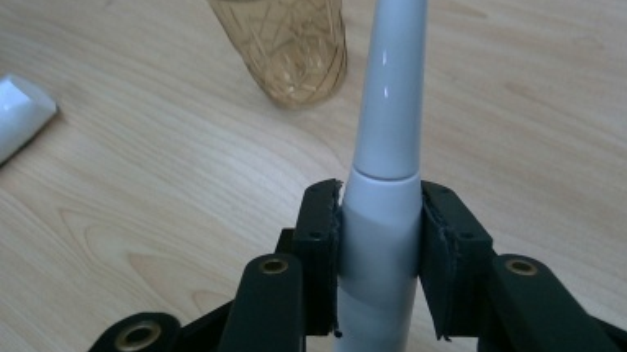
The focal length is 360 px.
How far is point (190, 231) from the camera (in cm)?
23.9
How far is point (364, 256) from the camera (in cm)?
8.8
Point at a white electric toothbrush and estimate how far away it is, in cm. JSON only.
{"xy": [382, 203], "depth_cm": 8.5}
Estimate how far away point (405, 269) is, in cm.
9.0
